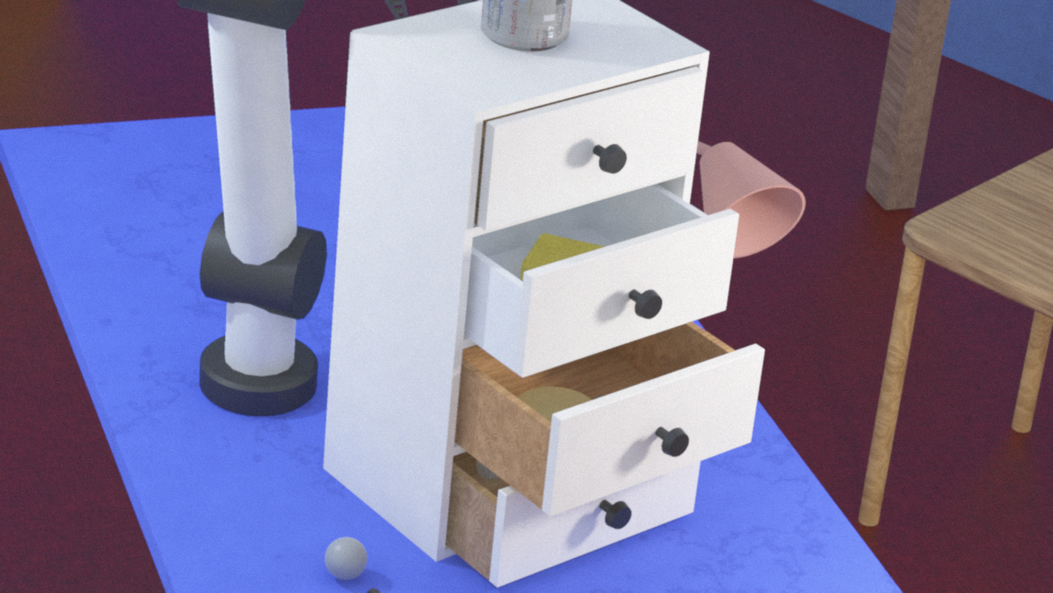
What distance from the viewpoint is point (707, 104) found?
5.057m

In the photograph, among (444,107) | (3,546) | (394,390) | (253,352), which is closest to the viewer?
(444,107)

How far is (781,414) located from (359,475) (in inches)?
59.37

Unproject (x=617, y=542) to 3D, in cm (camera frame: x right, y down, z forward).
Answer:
(8.8, 23.7, 272.1)

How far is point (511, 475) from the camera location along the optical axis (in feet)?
8.399

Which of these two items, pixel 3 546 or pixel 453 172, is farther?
pixel 3 546

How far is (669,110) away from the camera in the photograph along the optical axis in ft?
8.454

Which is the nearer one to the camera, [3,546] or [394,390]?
[394,390]

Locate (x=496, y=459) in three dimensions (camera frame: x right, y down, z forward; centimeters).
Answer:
(-2.8, 14.8, 257.3)

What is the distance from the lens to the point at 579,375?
2.739 meters

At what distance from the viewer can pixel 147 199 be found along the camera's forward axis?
3.247 meters

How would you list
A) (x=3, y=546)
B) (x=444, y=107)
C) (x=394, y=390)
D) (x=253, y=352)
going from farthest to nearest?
(x=3, y=546), (x=253, y=352), (x=394, y=390), (x=444, y=107)

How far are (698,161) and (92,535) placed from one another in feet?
5.004

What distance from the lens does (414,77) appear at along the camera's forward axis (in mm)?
2498

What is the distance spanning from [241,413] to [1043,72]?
8.847 ft

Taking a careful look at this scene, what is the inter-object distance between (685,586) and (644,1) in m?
2.894

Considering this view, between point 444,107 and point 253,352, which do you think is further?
point 253,352

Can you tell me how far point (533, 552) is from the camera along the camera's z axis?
8.634 ft

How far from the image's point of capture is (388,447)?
105.68 inches

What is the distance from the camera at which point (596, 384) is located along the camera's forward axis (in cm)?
272.8

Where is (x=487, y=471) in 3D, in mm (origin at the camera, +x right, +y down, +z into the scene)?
(-38, 172, 2772)

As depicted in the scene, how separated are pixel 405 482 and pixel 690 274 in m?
0.342

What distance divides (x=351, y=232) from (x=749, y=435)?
41.9cm
